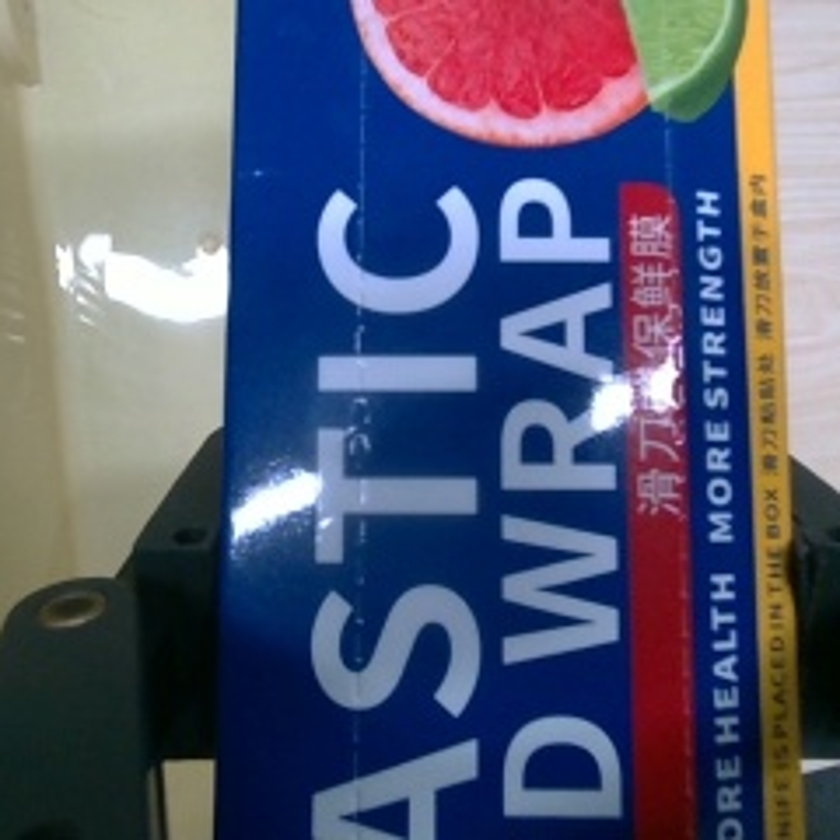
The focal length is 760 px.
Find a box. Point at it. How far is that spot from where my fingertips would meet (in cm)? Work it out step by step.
Where the fingertips would meet: pixel (471, 463), depth: about 11.2 cm
Box: pixel (509, 610), depth: about 7.1 cm
Ahead = object depth - fingertip depth = 7.1 - 11.2 = -4.1 cm
Right of the fingertips: about 0.0 cm
Down from the fingertips: about 1.1 cm
Total distance = sqrt(ahead^2 + right^2 + down^2) = sqrt((-4.1)^2 + 0.0^2 + 1.1^2) = 4.2 cm
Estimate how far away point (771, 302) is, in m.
0.074
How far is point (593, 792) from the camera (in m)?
0.070
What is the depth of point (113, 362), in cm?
31.6
